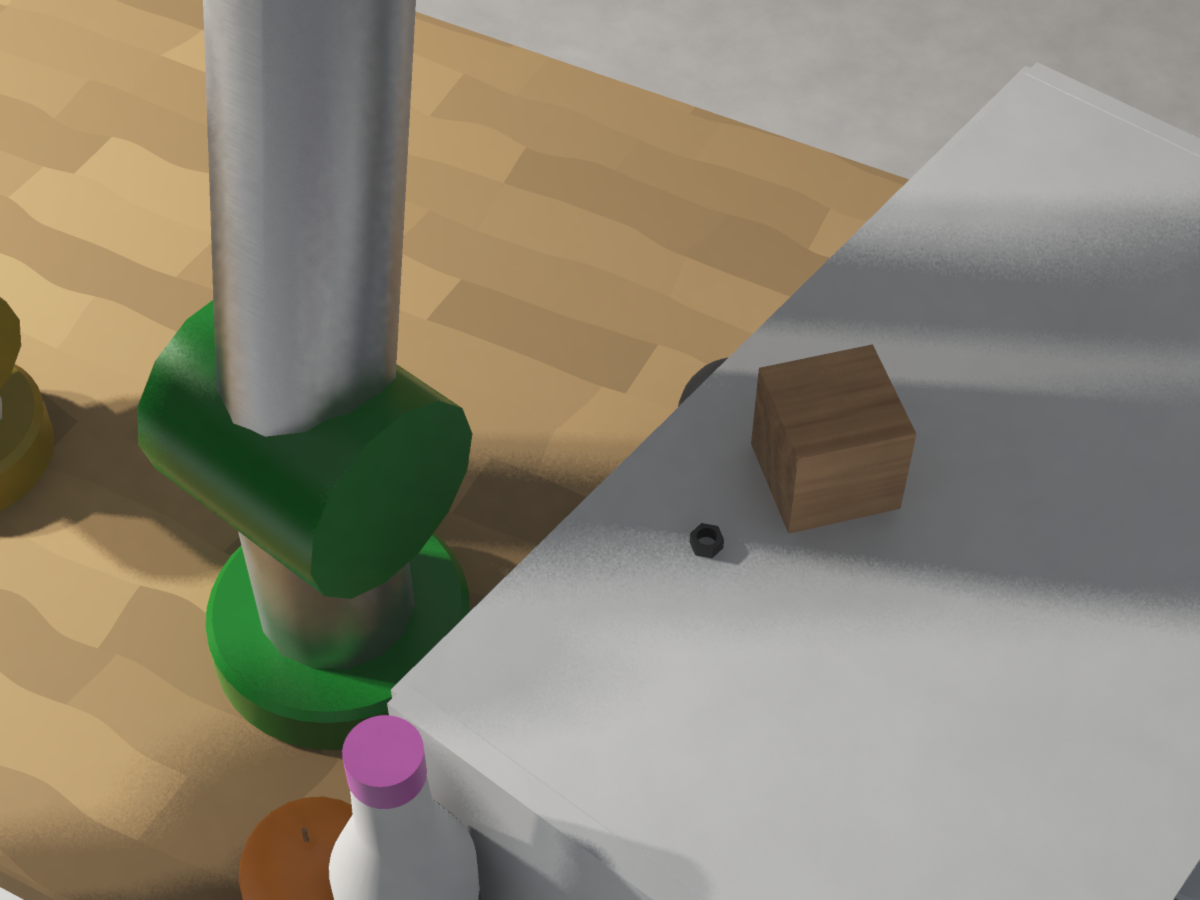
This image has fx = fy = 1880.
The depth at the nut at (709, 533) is 806 mm.
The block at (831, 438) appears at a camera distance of 776 mm.
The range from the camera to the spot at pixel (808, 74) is 2342 mm.
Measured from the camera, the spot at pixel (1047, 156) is 959 mm away.
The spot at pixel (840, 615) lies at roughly 783 mm from the camera.
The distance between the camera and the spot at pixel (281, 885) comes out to 844 mm.
